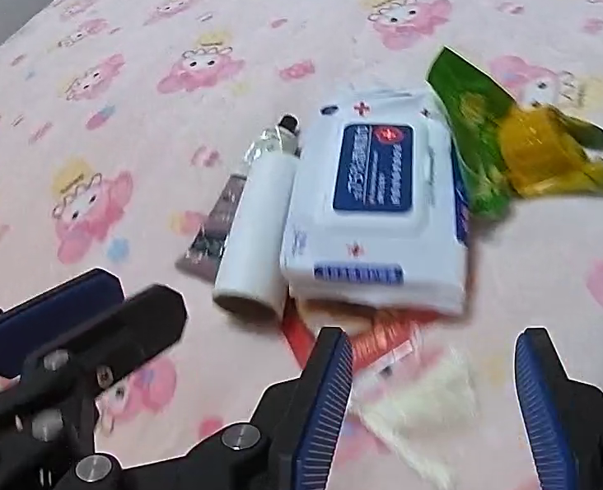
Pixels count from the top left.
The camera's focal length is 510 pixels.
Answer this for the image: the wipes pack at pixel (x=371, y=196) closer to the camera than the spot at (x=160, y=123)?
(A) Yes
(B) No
A
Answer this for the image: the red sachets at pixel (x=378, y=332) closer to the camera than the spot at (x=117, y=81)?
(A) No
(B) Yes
B
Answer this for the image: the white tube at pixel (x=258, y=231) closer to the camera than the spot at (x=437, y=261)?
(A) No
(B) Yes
A
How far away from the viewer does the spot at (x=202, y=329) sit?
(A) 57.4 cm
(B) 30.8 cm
B
